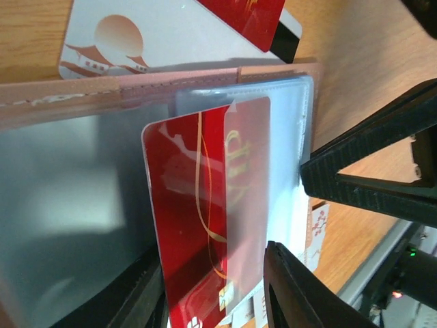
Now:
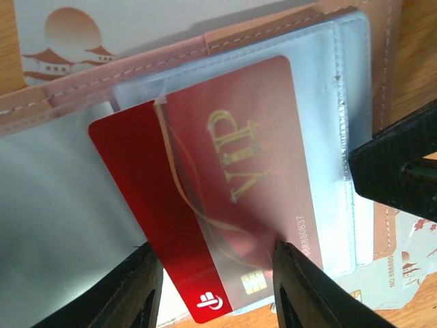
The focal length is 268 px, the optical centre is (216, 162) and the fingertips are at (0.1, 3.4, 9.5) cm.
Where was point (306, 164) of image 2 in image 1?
[268, 181]
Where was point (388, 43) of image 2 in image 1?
[316, 98]
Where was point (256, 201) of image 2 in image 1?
[240, 212]
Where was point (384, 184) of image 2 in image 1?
[326, 185]
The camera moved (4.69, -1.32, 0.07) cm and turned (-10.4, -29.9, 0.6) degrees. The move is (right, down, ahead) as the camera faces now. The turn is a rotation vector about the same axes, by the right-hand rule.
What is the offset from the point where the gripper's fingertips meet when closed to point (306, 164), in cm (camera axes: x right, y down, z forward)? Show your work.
Same point in image 1: (268, 181)
Lens distortion: small
Corrected for the turn = (268, 181) rotated by (10.4, 29.9, -0.6) degrees = (449, 128)
Parallax in x = 449 - 306 = 143 px
Pixels from centre = 449 - 216 = 233 px
Depth = (focal length * move right - pixels from centre * move ahead) / parallax = (268 * 4.69 - 233 * 0.07) / 143 = (1256.92 - 16.31) / 143 = 1240.61 / 143 = 8.7 cm
Right of the camera = (x - centre x) * depth / focal length = (306 - 216) * 8.7 / 268 = 2.9 cm
Down from the camera = (y - centre y) * depth / focal length = (164 - 162) * 8.7 / 268 = 0.1 cm
From the fingertips = (right, down, depth) - fingertips = (2.9, 0.1, 8.7) - (0.1, 3.4, 9.5) = (2.8, -3.3, -0.8) cm
Would closing now pinch that exact spot? no
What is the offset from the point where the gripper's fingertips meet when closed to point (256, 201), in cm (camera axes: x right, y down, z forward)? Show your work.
Same point in image 1: (240, 212)
Lens distortion: small
Corrected for the turn = (240, 212) rotated by (10.4, 29.9, -0.6) degrees = (402, 166)
Parallax in x = 402 - 256 = 146 px
Pixels from centre = 402 - 216 = 186 px
Depth = (focal length * move right - pixels from centre * move ahead) / parallax = (268 * 4.69 - 186 * 0.07) / 146 = (1256.92 - 13.02) / 146 = 1243.9 / 146 = 8.5 cm
Right of the camera = (x - centre x) * depth / focal length = (256 - 216) * 8.5 / 268 = 1.3 cm
Down from the camera = (y - centre y) * depth / focal length = (201 - 162) * 8.5 / 268 = 1.2 cm
From the fingertips = (right, down, depth) - fingertips = (1.3, 1.2, 8.5) - (0.1, 3.4, 9.5) = (1.2, -2.2, -1.0) cm
Would closing now pinch that exact spot? no
